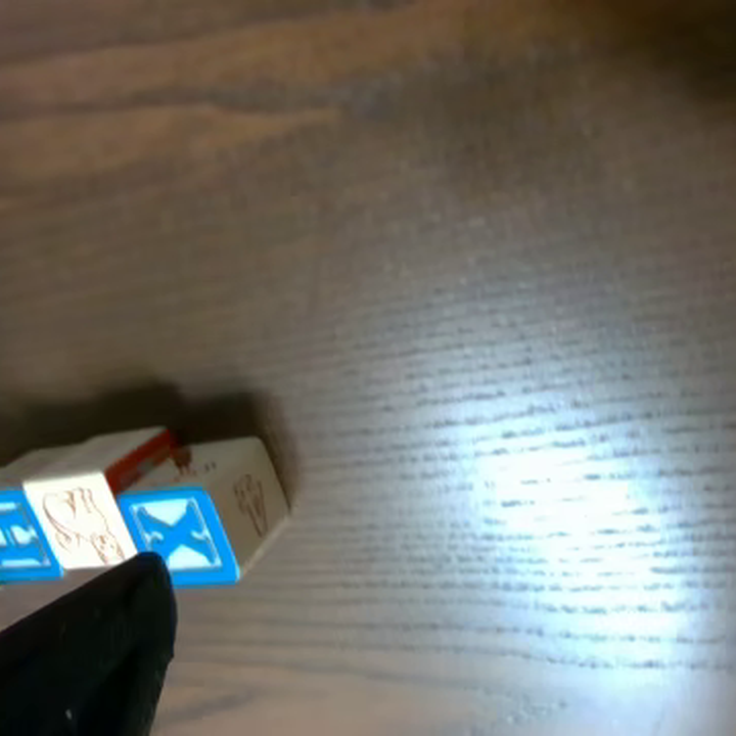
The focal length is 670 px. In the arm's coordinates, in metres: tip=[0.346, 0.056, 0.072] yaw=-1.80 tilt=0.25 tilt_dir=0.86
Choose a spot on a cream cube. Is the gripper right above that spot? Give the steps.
Cream cube: at (203, 508)
Spot straight below the gripper: (530, 402)
Gap right in the image ~ -0.081 m
Gap up in the image ~ -0.026 m
Image right, in the arm's axes = (cos(yaw), sin(yaw)) = (cos(-1.80), sin(-1.80)) = (-0.227, -0.974)
Image up, in the arm's axes = (-sin(yaw), cos(yaw)) = (0.974, -0.227)
Move = gap right * image right + gap up * image up = -0.081 * (-0.227, -0.974) + (-0.026) * (0.974, -0.227) = (-0.007, 0.085) m
Goal = tip + move = (0.346, 0.056) + (-0.007, 0.085) = (0.339, 0.141) m
Distance to move = sqrt((-0.007)**2 + 0.085**2) = 0.085 m
Lined up (within 0.02 m)? 0.085 >= 0.02, so no
